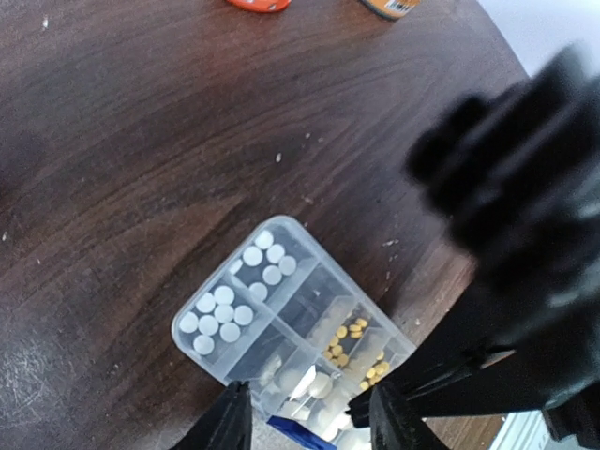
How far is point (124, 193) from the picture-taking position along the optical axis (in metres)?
0.114

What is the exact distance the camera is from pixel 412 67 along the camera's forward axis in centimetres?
21.2

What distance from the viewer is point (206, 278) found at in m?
0.124

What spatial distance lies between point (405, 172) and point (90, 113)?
174 mm

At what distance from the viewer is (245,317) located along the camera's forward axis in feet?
0.398

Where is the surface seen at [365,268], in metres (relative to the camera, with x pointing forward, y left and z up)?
(0.160, -0.029, -0.017)

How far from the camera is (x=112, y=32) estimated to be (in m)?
0.117

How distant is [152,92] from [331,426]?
0.176 metres

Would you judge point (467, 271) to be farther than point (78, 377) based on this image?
Yes

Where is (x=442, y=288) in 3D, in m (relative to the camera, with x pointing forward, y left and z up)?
(0.184, -0.084, -0.034)

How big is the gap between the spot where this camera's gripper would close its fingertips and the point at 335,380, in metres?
0.045

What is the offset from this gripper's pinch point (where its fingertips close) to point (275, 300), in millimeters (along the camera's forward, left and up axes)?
(34, 15, 26)

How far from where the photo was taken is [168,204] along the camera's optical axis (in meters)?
0.122

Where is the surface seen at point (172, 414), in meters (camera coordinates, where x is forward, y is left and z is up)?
(0.107, 0.056, -0.074)

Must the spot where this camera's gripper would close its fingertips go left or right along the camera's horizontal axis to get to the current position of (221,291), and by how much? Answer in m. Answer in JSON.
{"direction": "left", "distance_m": 0.035}

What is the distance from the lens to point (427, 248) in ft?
0.602

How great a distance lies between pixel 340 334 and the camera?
0.467 ft

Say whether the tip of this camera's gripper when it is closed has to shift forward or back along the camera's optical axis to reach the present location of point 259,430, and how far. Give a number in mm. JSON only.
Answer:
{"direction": "forward", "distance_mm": 28}

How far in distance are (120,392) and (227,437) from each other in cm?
6.7

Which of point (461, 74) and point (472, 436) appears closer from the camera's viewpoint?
point (472, 436)

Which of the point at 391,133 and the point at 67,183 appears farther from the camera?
the point at 391,133

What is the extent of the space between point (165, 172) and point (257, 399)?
0.337ft

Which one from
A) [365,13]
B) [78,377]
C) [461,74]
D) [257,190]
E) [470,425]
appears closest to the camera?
[78,377]

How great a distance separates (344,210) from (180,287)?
8.8cm

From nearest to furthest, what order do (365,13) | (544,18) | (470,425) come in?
(470,425) → (365,13) → (544,18)

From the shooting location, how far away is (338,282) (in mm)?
138

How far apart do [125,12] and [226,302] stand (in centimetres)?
16.0
